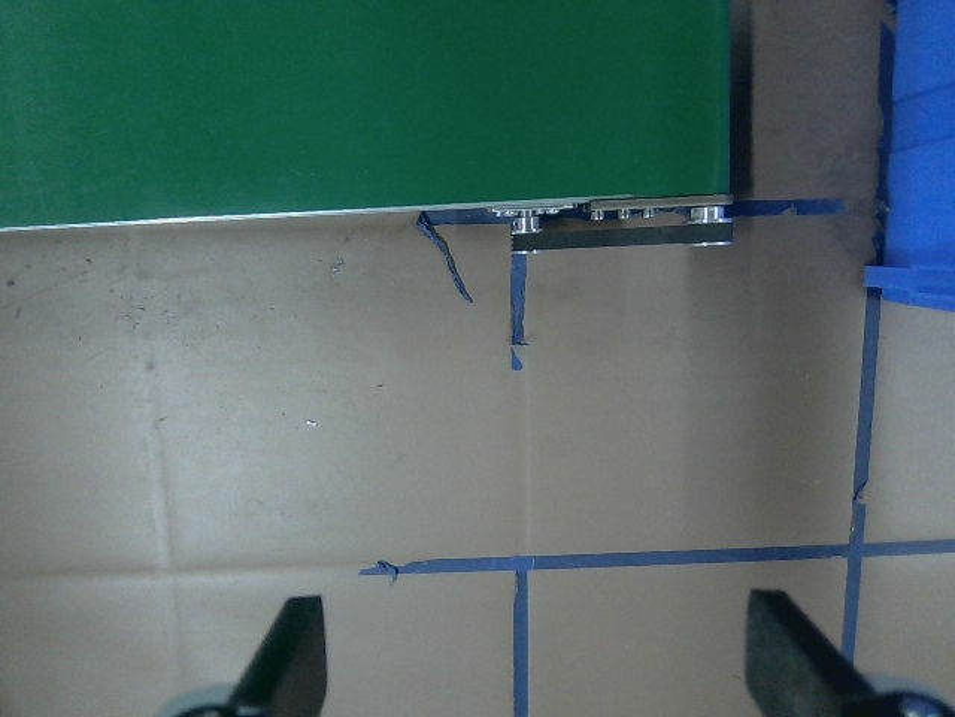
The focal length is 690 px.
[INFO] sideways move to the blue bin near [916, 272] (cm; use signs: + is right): 24.4
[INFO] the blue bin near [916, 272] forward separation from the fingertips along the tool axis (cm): 25.8
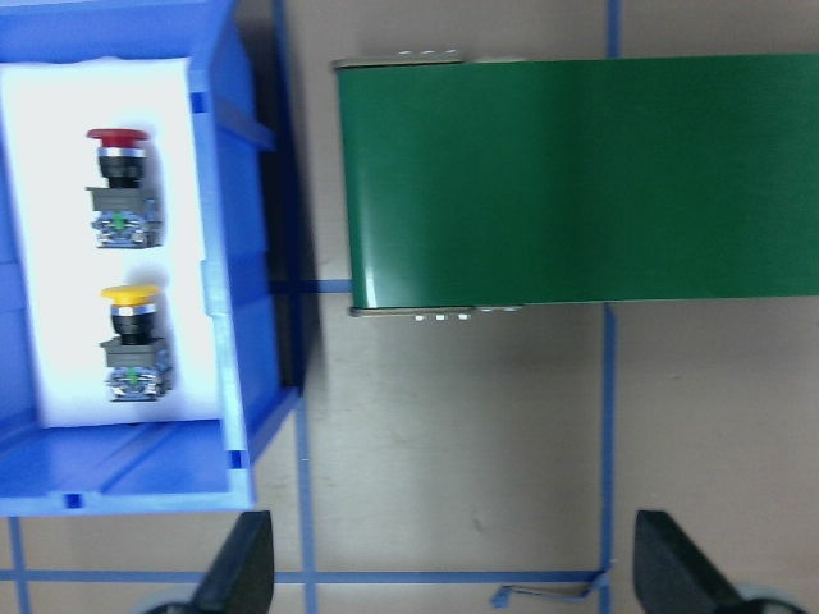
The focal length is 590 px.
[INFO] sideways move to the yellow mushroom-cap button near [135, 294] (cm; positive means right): -20.1
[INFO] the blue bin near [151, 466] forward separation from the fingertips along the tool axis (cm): 19.8
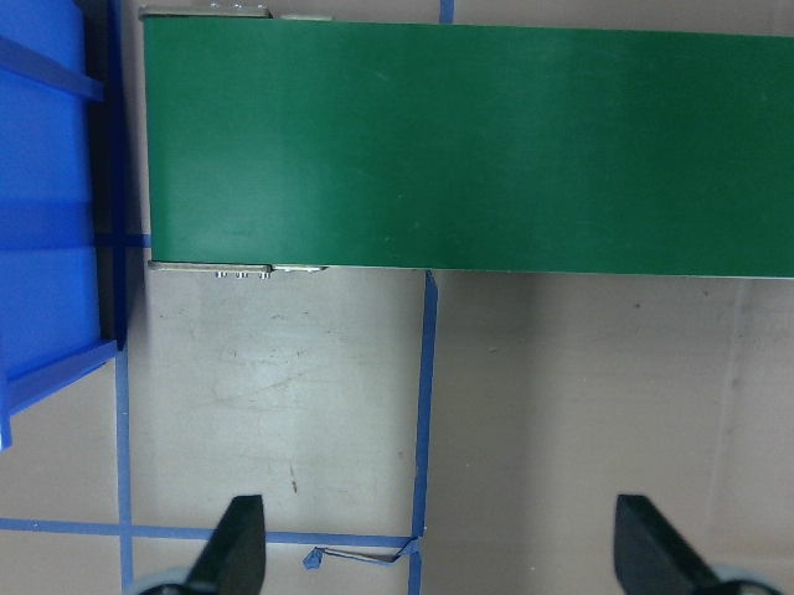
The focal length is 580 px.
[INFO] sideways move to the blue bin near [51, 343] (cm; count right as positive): -24.3
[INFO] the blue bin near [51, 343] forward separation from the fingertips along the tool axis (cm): 21.7
